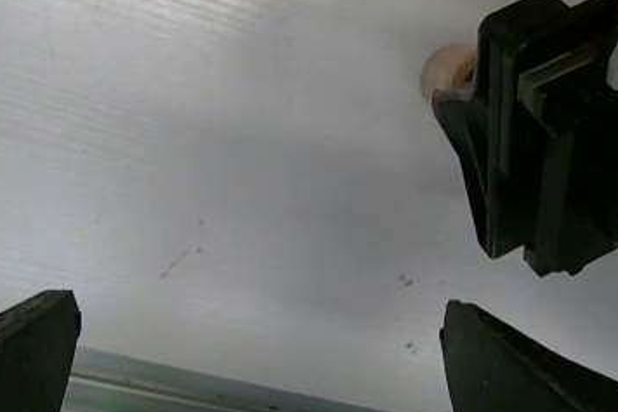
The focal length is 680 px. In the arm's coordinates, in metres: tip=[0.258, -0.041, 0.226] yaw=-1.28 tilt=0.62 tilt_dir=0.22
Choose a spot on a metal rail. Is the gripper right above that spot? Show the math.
Metal rail: at (249, 411)
Going straight down, the gripper lands at: (253, 157)
Gap right in the image ≈ -0.004 m
Gap up in the image ≈ -0.152 m
Image right, in the arm's axes = (cos(yaw), sin(yaw)) = (cos(-1.28), sin(-1.28)) = (0.287, -0.958)
Image up, in the arm's axes = (-sin(yaw), cos(yaw)) = (0.958, 0.287)
Move = gap right × image right + gap up × image up = -0.004 × (0.287, -0.958) + (-0.152) × (0.958, 0.287) = (-0.147, -0.040) m
New position = tip + move = (0.258, -0.041) + (-0.147, -0.040) = (0.111, -0.081) m
Length of the move = √((-0.147)² + (-0.040)²) = 0.152 m
Lined up (within 0.02 m)? 0.152 ≥ 0.02, so no
